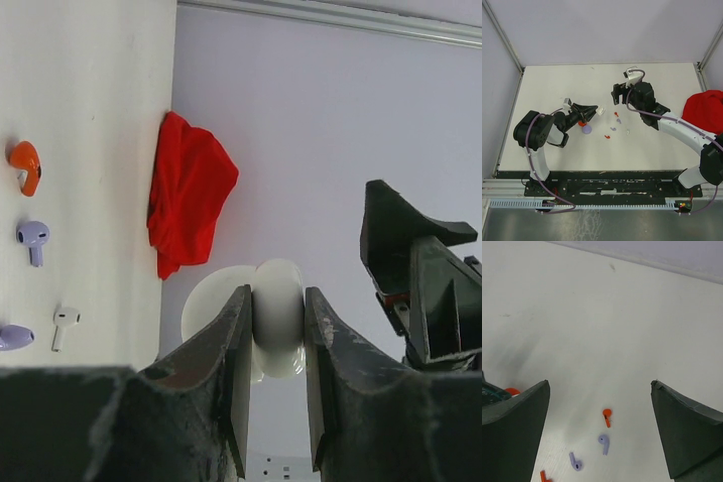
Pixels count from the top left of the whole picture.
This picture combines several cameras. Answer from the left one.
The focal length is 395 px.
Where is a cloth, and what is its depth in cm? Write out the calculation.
Location: (189, 192)
Opposite edges: (182, 265), (202, 128)
Apparent size = sqrt((202 - 182)^2 + (265 - 128)^2) = 138 px
True size: about 24.4 cm
Distance = focal length * true size / apparent size = 395 * 24.4 / 138 = 69.8 cm
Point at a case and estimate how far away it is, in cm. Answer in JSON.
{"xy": [278, 343], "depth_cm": 14.1}
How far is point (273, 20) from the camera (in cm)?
76.7
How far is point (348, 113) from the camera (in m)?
0.806
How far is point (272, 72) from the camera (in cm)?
77.9
